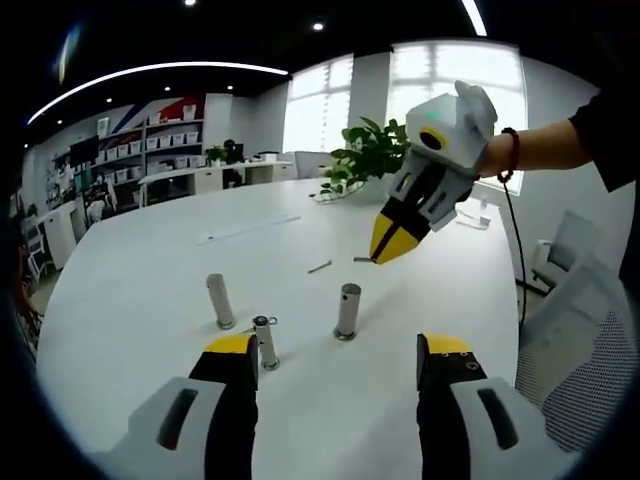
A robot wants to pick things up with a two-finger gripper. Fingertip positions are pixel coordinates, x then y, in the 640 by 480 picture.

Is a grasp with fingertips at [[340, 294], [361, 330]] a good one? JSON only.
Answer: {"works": true}

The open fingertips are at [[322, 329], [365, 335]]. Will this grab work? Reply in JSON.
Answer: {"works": false, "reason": "misses"}

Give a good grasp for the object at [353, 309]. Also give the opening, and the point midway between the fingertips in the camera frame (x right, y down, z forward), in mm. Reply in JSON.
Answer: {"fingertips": [[327, 308], [366, 314]], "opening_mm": 41, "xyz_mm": [15, 70, 211]}

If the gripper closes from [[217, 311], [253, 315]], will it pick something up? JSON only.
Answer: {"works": false, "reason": "finger_hits_object"}

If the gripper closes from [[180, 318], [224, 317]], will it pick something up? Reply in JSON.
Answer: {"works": false, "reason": "misses"}

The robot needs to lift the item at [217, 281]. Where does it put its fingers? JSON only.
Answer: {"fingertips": [[204, 298], [236, 303]]}

